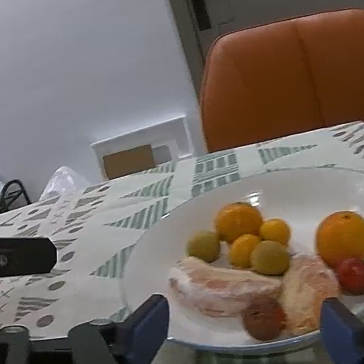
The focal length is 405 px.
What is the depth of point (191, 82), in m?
1.678
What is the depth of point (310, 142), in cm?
50.9
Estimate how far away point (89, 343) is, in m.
0.082
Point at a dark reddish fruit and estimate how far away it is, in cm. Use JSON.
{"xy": [264, 318], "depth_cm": 21.9}
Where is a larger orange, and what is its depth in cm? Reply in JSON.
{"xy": [344, 237], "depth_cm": 25.2}
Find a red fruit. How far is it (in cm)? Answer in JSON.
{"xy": [356, 275], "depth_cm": 23.0}
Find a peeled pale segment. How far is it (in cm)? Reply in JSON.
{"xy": [223, 291], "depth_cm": 25.0}
